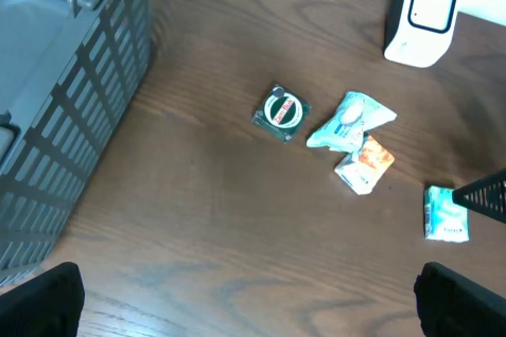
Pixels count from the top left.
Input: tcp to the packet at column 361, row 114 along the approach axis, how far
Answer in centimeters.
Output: About 40.2 centimeters.
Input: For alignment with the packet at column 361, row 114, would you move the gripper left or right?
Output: Looks like right.
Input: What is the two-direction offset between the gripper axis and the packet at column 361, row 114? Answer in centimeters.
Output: Move 16.4 centimeters right and 8.5 centimeters down.
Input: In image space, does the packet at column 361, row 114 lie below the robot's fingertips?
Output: No.
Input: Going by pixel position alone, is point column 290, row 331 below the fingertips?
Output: Yes.
